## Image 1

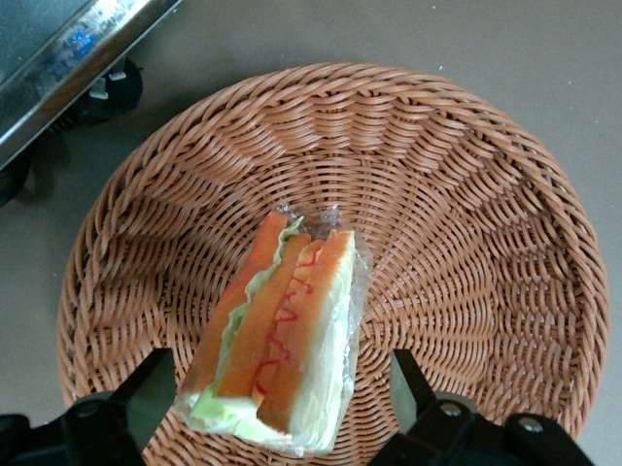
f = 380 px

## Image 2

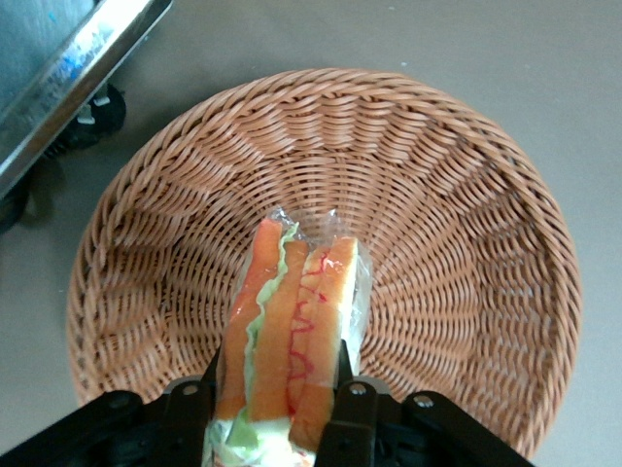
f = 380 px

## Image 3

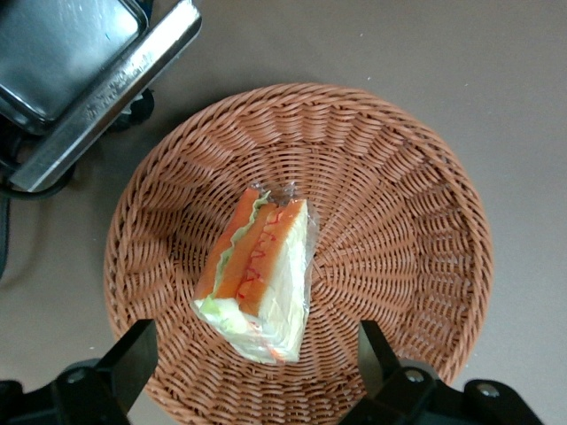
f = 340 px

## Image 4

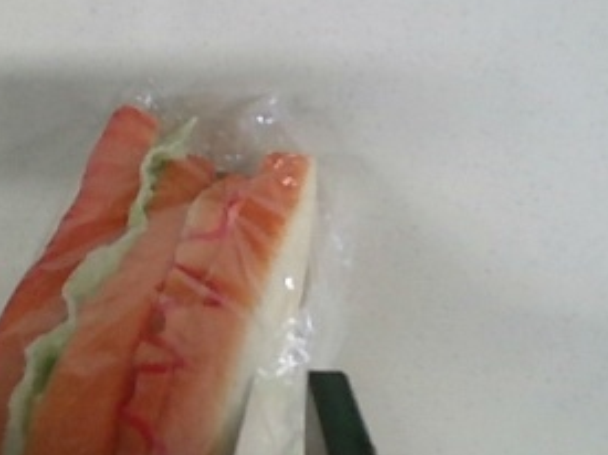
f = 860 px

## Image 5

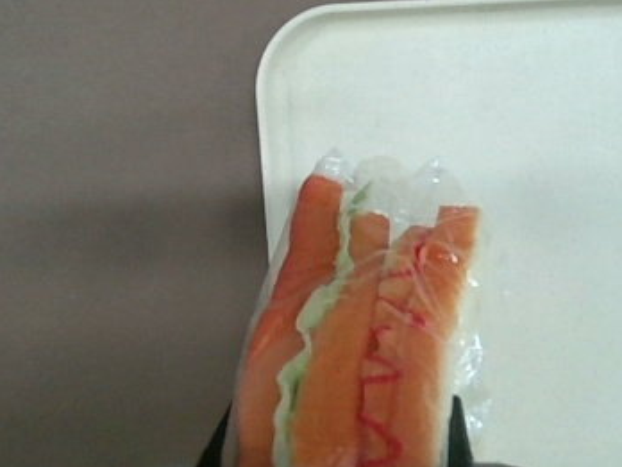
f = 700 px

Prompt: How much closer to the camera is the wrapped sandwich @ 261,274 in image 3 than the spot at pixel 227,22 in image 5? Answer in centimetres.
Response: 10.4cm

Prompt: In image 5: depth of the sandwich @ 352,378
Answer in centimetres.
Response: 13.5cm

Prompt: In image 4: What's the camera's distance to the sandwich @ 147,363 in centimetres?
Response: 14.0cm

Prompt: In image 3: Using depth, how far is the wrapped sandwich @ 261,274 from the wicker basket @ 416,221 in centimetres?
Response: 16.8cm

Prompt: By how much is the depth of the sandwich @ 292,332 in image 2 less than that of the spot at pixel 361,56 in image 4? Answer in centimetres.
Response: 7.0cm

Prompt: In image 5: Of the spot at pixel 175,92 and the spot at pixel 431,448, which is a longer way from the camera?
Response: the spot at pixel 175,92

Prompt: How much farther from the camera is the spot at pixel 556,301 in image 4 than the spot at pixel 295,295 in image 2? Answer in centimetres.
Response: 7.1cm

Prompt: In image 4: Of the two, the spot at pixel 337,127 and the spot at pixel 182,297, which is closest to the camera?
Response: the spot at pixel 182,297

